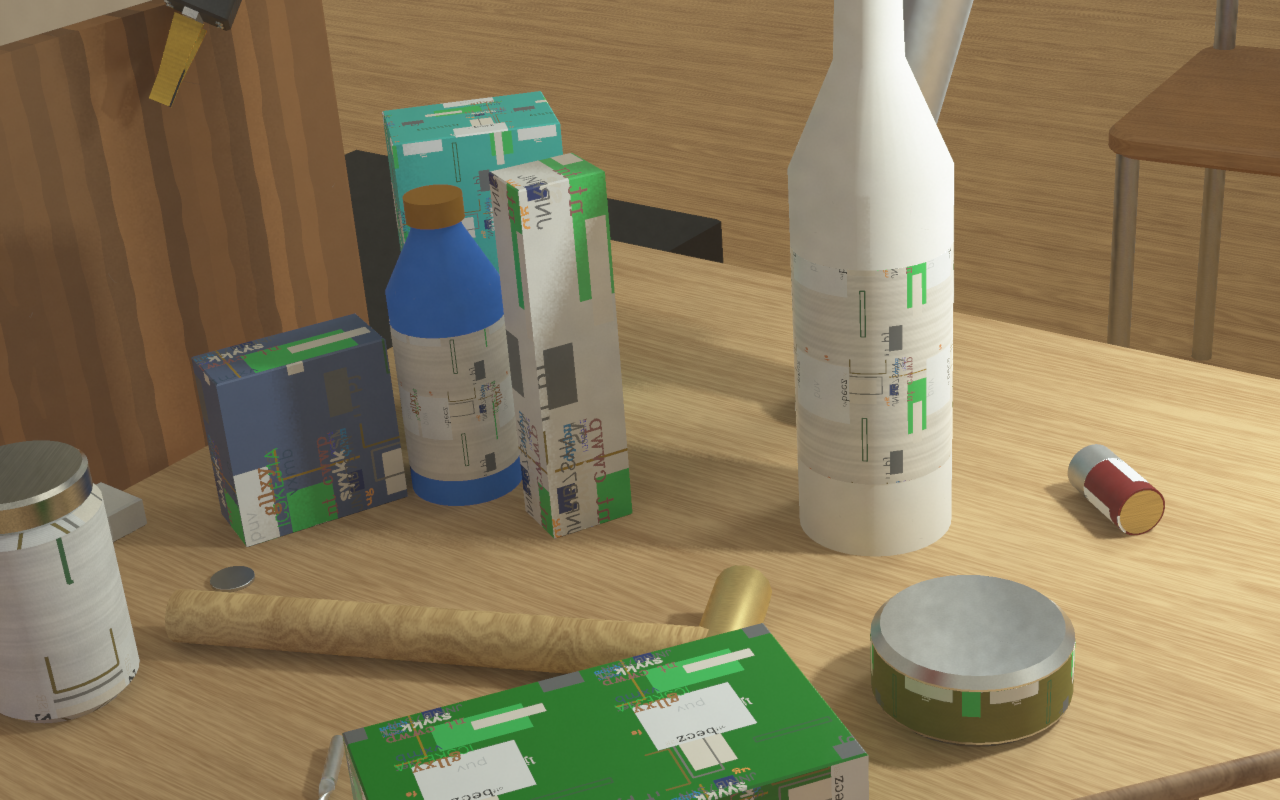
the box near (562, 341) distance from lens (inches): 34.8
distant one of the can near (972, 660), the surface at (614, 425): surface at (614, 425)
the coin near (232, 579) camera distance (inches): 35.7
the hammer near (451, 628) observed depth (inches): 32.1
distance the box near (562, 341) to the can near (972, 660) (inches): 10.2
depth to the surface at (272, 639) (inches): 32.9
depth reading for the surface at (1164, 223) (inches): 123.8
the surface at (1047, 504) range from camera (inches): 36.3
